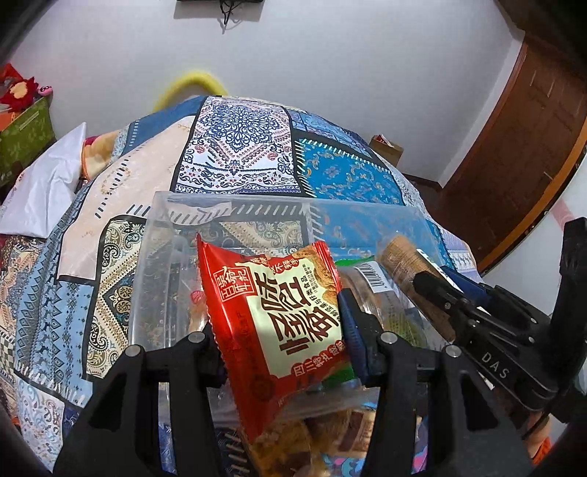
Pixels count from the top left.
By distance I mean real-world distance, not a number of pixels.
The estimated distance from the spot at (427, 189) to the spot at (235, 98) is 1961 millimeters.
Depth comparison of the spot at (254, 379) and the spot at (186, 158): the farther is the spot at (186, 158).
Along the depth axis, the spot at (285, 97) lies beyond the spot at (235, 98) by 620 millimeters.
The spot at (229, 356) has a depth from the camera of 69 millimeters.
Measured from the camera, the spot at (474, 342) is 77 millimeters away.
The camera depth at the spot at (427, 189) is 1817 millimeters.
